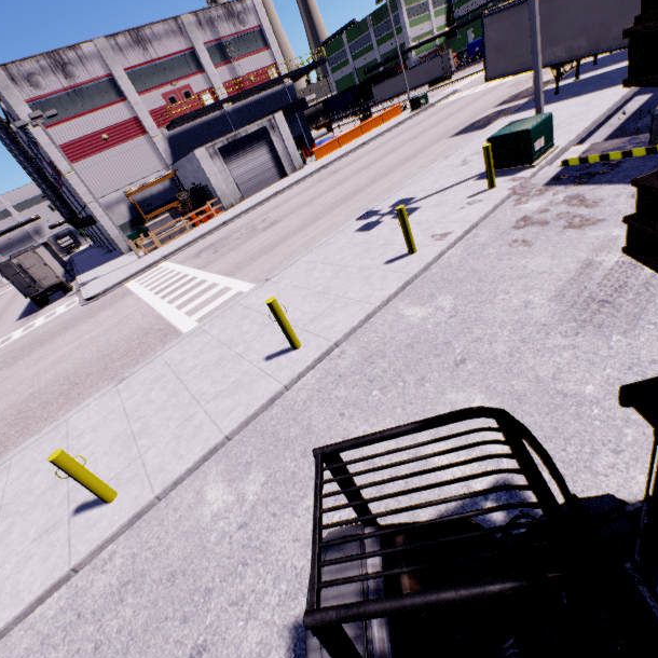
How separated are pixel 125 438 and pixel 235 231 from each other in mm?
17236

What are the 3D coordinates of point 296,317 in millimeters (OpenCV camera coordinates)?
(-783, -270, 8304)

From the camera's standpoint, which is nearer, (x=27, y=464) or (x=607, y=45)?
(x=27, y=464)

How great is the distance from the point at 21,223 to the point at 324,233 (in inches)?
3649

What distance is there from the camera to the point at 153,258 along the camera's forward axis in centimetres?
2429

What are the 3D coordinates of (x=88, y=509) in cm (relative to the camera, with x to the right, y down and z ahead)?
(-391, 295, 565)

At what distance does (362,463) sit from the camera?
14.7 ft

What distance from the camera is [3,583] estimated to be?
16.7 ft

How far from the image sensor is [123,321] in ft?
49.4

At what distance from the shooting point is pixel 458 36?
6821 centimetres

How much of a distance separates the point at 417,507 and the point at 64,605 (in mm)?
5659

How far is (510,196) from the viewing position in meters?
9.43

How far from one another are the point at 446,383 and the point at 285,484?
2.69 m

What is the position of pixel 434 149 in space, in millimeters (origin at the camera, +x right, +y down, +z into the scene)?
(5677, -9663, 18628)

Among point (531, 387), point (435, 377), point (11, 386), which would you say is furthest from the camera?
point (11, 386)

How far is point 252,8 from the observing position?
35.0 meters

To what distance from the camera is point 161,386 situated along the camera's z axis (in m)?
8.16

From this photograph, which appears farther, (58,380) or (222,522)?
(58,380)

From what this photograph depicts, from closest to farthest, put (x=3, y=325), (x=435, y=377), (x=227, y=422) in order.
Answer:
(x=435, y=377), (x=227, y=422), (x=3, y=325)

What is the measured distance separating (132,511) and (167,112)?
3760 centimetres

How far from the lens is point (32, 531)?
577 centimetres

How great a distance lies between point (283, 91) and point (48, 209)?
7084cm

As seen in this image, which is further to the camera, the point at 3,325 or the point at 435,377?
the point at 3,325
